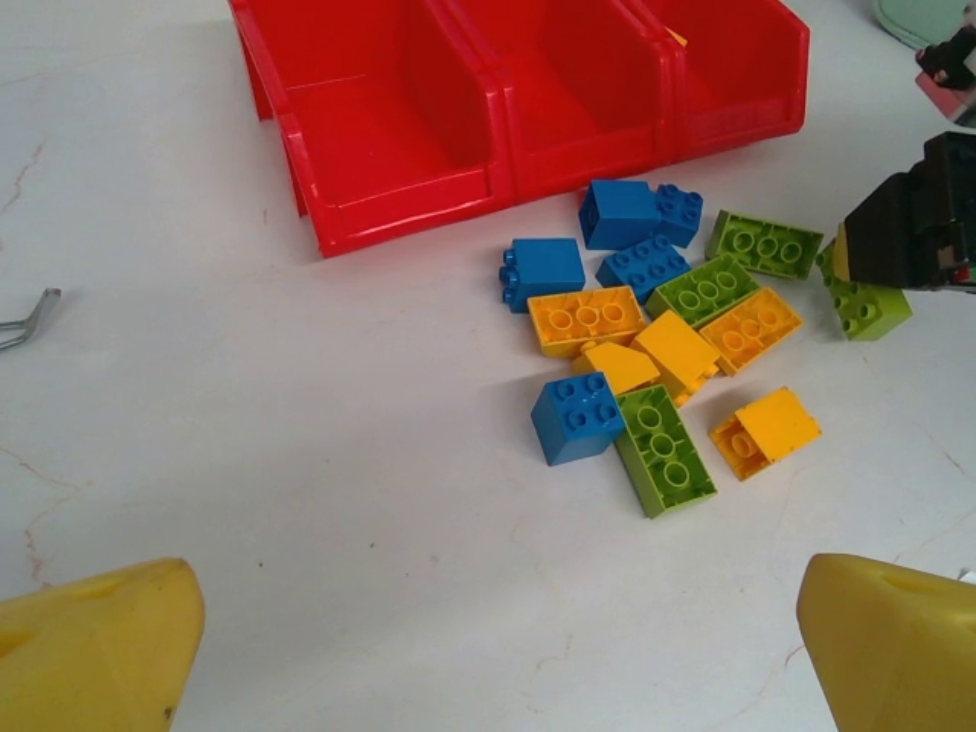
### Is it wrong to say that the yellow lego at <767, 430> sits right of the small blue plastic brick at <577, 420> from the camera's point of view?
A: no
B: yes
A

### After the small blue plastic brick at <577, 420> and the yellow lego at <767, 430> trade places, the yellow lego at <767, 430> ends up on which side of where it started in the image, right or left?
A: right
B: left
B

